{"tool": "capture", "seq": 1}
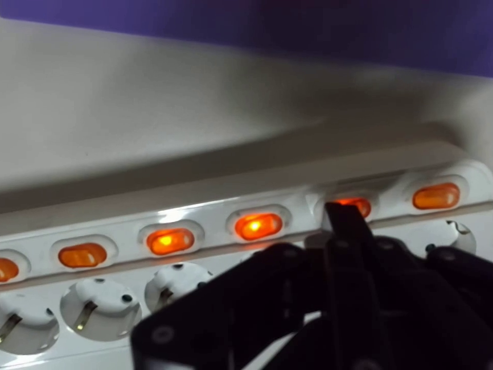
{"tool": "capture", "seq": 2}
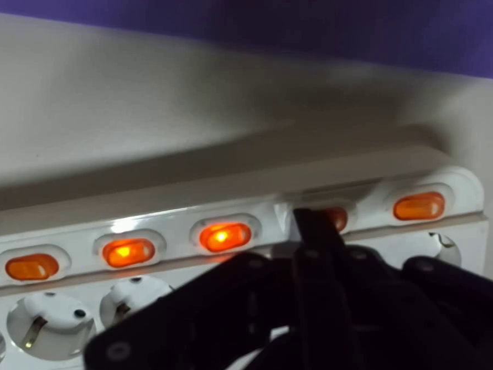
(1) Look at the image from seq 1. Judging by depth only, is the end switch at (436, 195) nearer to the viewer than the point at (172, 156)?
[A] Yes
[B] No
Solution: A
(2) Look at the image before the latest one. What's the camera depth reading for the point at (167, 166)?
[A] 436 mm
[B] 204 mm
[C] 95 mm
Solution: B
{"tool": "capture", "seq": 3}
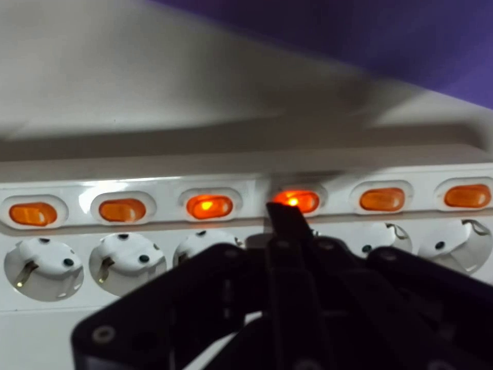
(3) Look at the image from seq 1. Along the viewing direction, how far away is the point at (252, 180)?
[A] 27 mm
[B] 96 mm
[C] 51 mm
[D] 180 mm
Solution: D
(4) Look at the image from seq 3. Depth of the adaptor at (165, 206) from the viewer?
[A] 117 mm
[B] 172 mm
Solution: B
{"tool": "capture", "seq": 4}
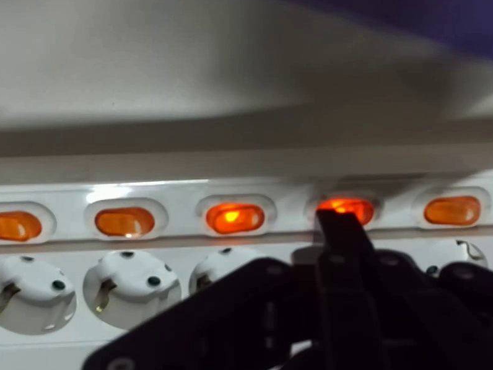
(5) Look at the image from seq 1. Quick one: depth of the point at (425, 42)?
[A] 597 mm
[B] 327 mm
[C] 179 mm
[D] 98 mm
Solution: C
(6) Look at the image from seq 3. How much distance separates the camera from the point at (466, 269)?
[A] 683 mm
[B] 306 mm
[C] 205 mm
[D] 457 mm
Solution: C
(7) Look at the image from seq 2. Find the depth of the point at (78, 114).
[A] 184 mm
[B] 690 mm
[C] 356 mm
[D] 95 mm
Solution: A
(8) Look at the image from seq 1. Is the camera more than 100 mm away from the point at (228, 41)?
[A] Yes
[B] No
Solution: A
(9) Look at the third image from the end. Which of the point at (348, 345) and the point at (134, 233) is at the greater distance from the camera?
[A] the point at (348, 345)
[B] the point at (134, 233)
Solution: B
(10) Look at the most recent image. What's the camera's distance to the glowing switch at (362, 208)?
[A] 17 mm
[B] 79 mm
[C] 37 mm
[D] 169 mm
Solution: D
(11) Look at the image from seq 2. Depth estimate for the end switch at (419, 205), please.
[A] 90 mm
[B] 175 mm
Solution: B
